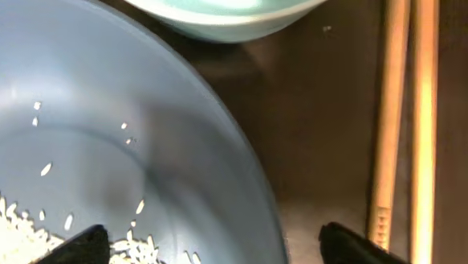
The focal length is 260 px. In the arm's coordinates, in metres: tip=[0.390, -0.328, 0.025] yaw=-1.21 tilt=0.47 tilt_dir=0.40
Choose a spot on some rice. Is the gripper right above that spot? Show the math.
Rice: at (2, 233)
Going straight down, the gripper lands at: (212, 220)
Offset right in the picture ≈ -0.100 m
Offset up in the picture ≈ -0.008 m
Picture right, in the arm's axes = (cos(yaw), sin(yaw)) = (cos(-1.21), sin(-1.21)) = (0.353, -0.936)
Picture up, in the arm's axes = (-sin(yaw), cos(yaw)) = (0.936, 0.353)
Move = offset right × picture right + offset up × picture up = -0.100 × (0.353, -0.936) + (-0.008) × (0.936, 0.353) = (-0.043, 0.091) m
Target = tip + move = (0.390, -0.328) + (-0.043, 0.091) = (0.347, -0.237) m
Distance to move = √((-0.043)² + 0.091²) = 0.101 m
Lined up (within 0.02 m)? 0.101 ≥ 0.02, so no
